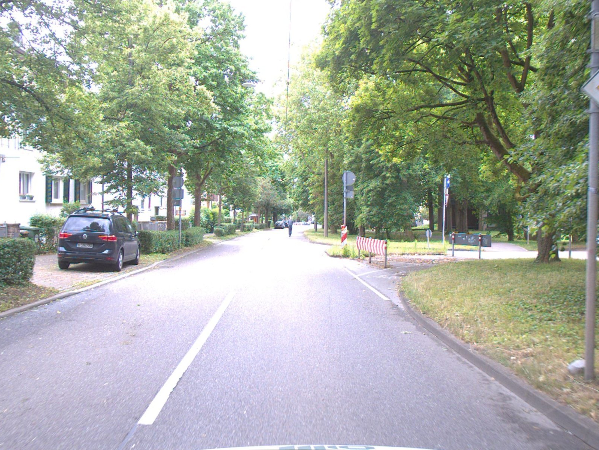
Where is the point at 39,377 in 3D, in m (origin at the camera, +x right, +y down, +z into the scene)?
(-2.52, 1.41, 5.86)

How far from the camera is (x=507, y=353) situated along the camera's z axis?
6.54 metres

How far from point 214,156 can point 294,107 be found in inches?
628

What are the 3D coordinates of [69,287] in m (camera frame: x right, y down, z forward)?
(-5.26, 1.34, 13.77)

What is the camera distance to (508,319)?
820cm

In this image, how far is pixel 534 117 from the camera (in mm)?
9485

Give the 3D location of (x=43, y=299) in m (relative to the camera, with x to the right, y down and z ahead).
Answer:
(-4.75, 1.31, 11.22)

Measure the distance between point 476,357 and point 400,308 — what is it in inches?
166

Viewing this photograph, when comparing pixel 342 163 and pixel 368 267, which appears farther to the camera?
pixel 342 163

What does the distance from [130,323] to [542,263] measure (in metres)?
12.8

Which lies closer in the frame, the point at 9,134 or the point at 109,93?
the point at 9,134

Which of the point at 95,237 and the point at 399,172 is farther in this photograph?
the point at 399,172

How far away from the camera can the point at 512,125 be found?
24.4 m

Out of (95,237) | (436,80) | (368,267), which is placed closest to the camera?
(95,237)

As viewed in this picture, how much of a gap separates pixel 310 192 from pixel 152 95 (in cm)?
4929

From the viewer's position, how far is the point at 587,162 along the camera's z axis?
7.14m

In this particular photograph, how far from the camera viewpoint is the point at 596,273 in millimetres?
14845

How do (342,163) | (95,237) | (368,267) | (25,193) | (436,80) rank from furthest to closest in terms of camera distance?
(342,163)
(25,193)
(368,267)
(436,80)
(95,237)

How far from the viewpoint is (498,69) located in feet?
42.0

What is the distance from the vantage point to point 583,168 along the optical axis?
24.1 feet

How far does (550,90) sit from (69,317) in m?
8.00

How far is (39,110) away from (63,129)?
0.63m

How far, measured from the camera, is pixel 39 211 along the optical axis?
29329 mm
